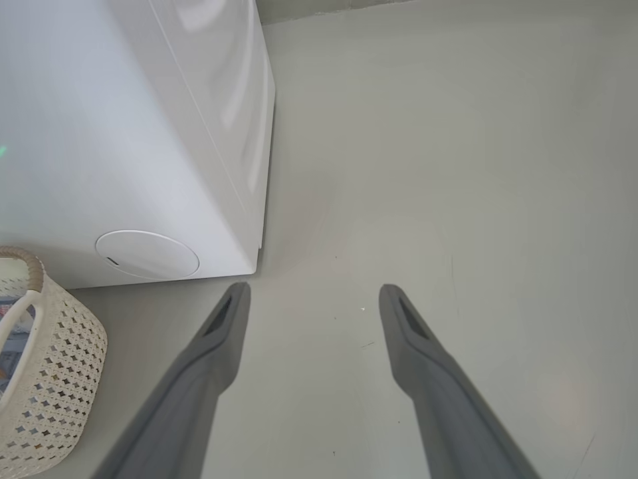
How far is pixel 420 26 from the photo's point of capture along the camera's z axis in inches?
26.36

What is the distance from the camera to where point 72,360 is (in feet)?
1.00

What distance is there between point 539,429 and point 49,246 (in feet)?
1.63

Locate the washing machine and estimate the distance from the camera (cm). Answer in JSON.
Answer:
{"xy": [78, 132], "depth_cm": 20.8}

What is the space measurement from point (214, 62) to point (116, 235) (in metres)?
0.19

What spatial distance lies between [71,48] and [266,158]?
32.1cm

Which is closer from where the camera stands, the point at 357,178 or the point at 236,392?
the point at 236,392

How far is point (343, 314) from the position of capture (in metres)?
0.36

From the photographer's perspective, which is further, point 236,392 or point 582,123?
point 582,123

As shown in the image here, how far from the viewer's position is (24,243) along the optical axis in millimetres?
312

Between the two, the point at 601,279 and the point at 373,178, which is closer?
the point at 601,279

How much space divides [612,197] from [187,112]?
1.591 feet

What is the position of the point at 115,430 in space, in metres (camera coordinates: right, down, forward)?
(-0.215, 0.202, 0.326)

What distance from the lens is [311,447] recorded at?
0.976 ft

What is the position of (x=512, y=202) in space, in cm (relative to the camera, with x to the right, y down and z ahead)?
(24.3, -4.6, 41.4)

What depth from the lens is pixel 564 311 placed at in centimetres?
33.4

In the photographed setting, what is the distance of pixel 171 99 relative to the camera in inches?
8.16

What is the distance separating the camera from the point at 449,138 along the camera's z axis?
487mm
